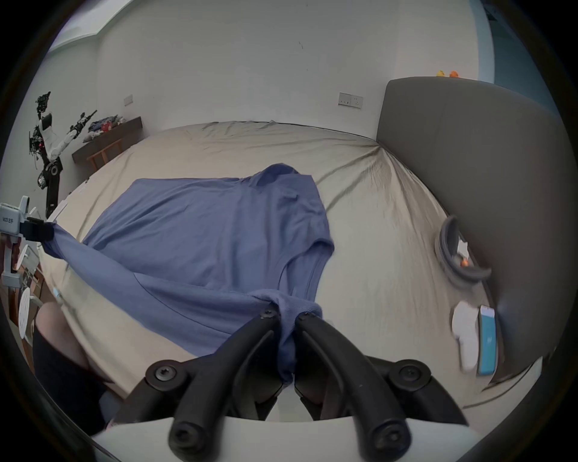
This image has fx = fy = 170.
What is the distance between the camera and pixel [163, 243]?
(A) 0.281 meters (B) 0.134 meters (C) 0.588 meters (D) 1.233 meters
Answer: (A) 0.281 meters
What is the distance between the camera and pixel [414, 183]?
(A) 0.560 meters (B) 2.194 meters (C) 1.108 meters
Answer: (A) 0.560 meters
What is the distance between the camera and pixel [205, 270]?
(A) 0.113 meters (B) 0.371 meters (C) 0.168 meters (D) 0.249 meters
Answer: (D) 0.249 meters
